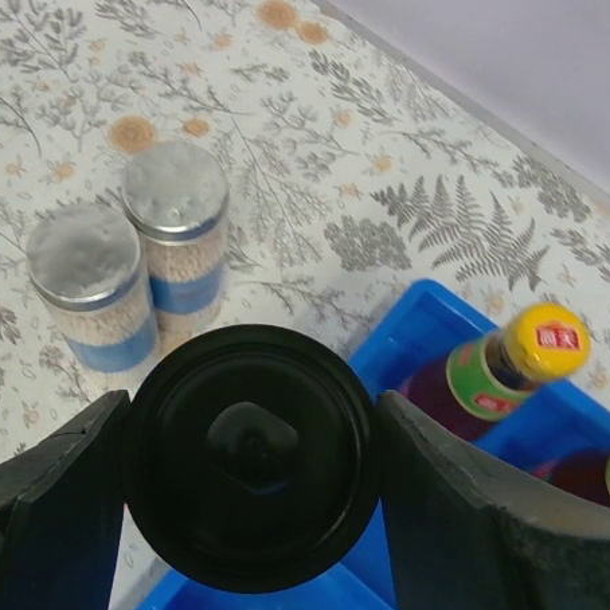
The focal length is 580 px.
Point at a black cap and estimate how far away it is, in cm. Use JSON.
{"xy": [253, 477], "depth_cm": 12.6}
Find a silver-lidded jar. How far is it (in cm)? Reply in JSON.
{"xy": [82, 245], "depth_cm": 28.8}
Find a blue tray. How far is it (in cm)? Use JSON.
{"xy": [359, 577], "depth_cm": 37.3}
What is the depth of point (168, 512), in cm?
13.0
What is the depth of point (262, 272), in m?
0.461
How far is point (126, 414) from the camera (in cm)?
13.2
